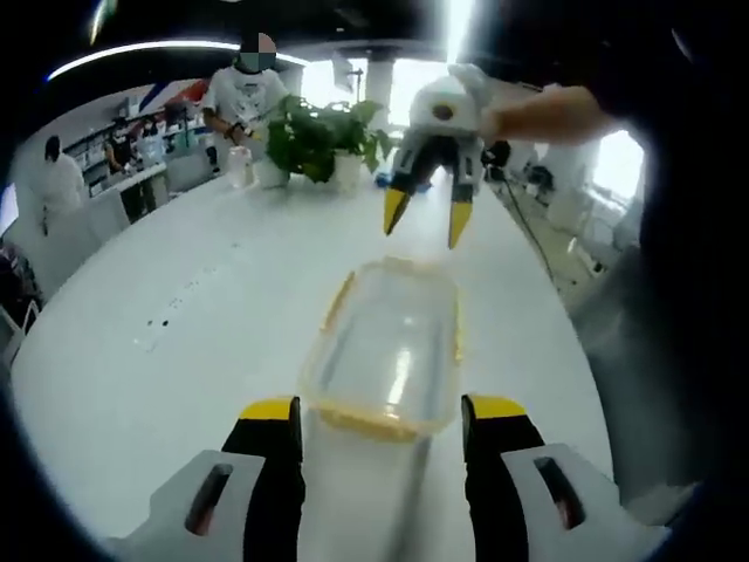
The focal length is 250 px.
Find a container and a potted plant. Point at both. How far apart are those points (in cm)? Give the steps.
Container: pixel (380, 369), depth ≈ 24.5 cm
Potted plant: pixel (321, 143), depth ≈ 54.7 cm
Offset in the image plane ≈ 46.3 cm
Depth offset = 54.7 − 24.5 = 30.2 cm
Straight-line distance = √(offset in the image plane² + depth offset²) = √(46.3² + 30.2²) = 55.3 cm
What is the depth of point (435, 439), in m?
0.18
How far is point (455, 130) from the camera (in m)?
0.22
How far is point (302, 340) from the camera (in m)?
0.27
